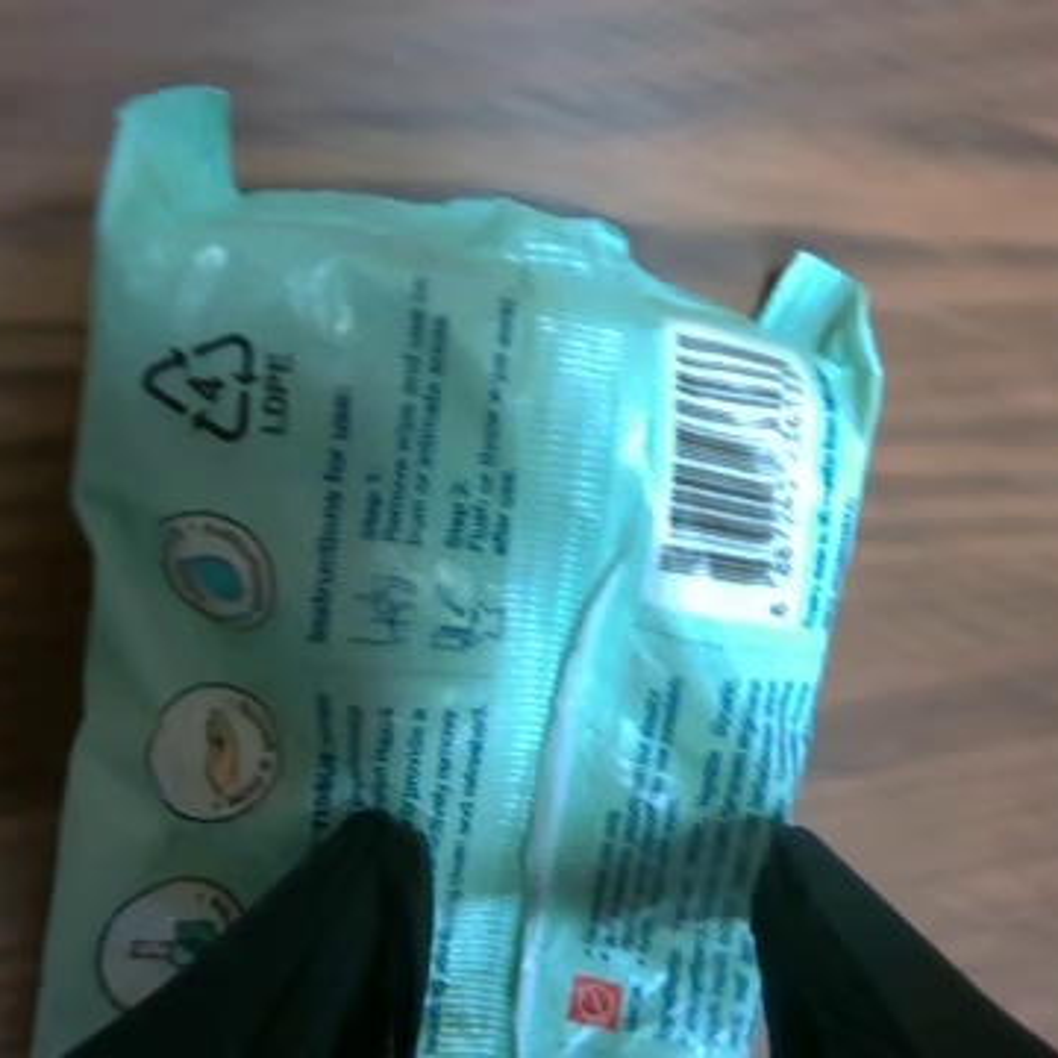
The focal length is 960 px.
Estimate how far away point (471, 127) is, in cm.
10.4
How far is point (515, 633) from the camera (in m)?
0.088
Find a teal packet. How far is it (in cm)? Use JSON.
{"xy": [468, 483], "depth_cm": 8.5}
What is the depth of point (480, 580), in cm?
8.7
